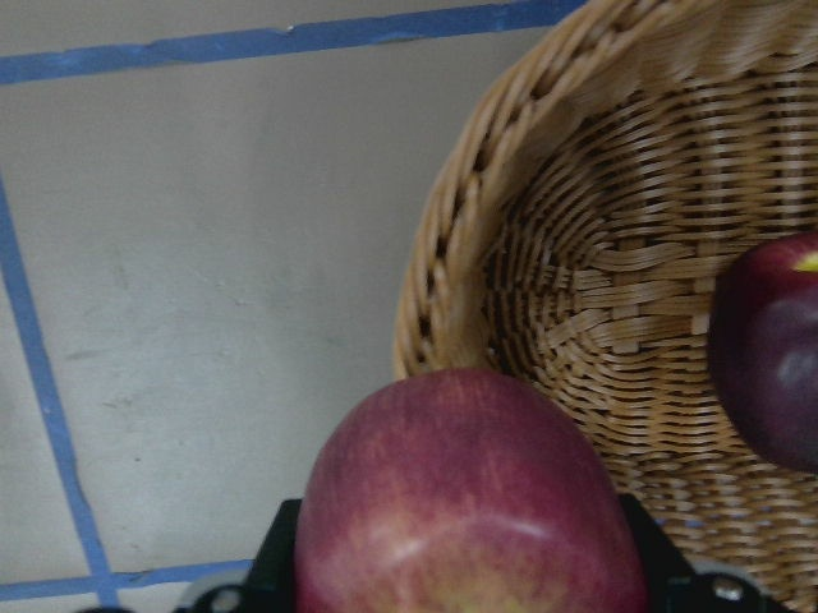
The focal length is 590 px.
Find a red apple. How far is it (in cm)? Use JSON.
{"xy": [468, 498], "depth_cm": 10.4}
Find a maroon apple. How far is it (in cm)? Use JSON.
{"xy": [772, 353], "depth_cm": 19.8}
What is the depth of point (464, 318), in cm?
21.9
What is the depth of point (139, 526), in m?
0.284
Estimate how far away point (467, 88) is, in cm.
23.3
